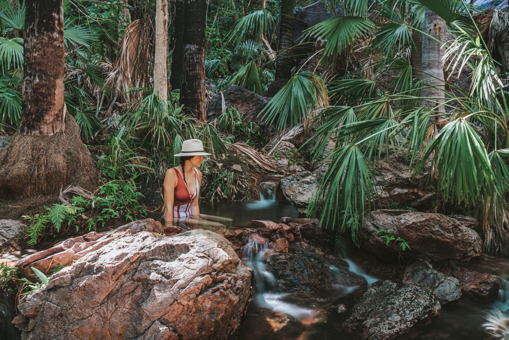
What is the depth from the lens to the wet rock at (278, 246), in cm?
435.2
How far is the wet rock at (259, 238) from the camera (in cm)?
440.2
